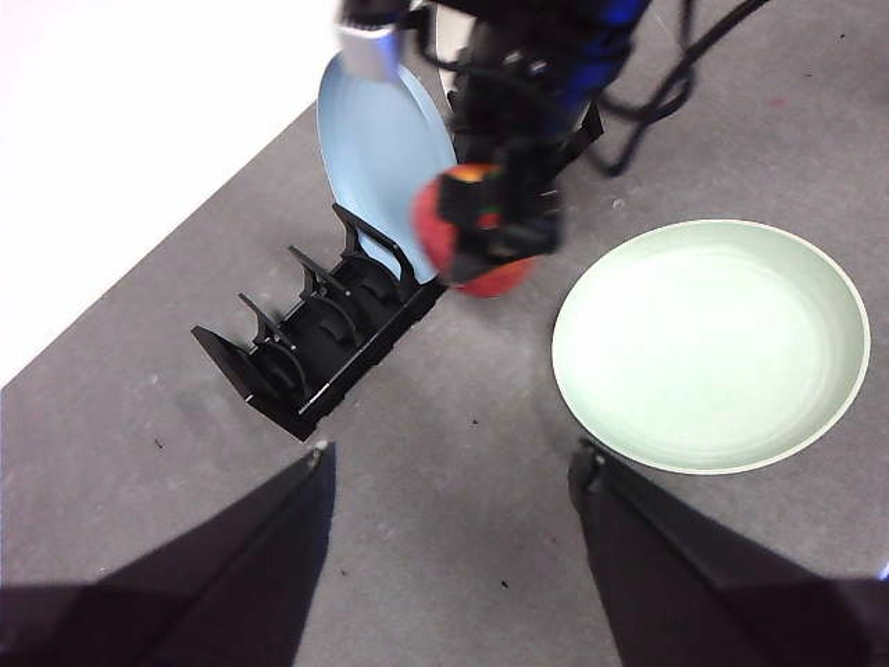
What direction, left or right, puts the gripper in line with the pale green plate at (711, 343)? right
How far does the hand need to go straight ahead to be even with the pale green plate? roughly 303 millimeters
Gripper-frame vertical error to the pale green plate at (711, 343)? 91 millimeters down
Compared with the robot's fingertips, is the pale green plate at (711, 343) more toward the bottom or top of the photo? top
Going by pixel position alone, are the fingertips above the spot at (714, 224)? no
